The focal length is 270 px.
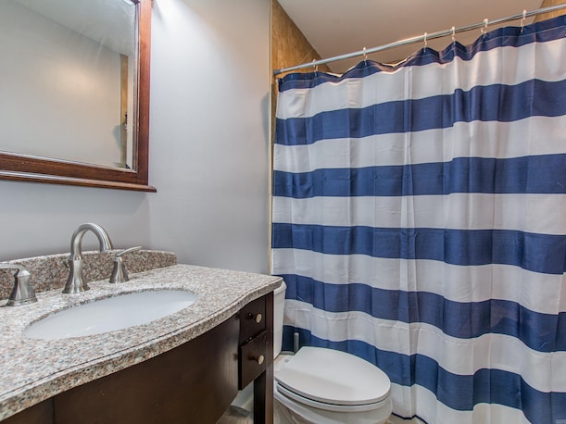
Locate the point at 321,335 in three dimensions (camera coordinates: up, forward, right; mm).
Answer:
(-664, 1463, 209)

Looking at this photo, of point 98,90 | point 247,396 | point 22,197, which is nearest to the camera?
point 22,197

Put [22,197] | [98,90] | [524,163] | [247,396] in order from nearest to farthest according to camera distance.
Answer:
[22,197] → [98,90] → [524,163] → [247,396]

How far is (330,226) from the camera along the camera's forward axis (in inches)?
56.3

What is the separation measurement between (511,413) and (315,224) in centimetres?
115

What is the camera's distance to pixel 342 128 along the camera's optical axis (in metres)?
1.41

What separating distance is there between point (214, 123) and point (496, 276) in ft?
4.57

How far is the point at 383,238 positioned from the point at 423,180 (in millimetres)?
323

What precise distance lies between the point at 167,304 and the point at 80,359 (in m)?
0.40

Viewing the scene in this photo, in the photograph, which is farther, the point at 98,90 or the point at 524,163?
the point at 524,163

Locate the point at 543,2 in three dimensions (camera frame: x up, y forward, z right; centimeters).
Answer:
(120, 156, 148)

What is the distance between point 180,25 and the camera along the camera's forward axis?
1068mm

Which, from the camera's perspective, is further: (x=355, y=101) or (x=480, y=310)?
(x=355, y=101)

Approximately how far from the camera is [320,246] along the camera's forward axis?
4.84 feet

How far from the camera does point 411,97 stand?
50.1 inches

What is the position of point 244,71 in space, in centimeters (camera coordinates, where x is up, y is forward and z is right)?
(74, 143, -20)

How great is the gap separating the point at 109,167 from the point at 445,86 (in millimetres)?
1388

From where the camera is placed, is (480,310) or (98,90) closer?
(98,90)

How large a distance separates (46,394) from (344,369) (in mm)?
1105

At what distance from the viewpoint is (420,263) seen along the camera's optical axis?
1276 millimetres

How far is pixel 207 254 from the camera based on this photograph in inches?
46.7

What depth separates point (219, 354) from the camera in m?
0.59

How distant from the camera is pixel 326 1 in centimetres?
163
